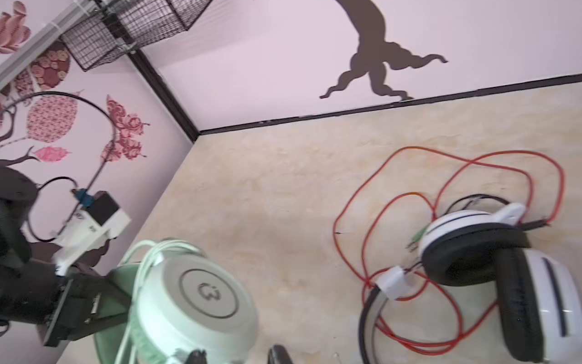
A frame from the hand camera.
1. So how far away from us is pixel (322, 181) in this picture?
62.7 cm
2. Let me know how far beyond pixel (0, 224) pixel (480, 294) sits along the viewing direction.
20.1 cm
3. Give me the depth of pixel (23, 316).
25.0 cm
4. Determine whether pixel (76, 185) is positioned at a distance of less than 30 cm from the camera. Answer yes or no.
No
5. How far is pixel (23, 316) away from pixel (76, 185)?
53.3 cm
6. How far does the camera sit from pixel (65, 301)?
25.7 cm
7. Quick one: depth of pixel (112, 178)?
76.9 cm
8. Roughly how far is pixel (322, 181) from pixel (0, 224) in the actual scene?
50.9 cm
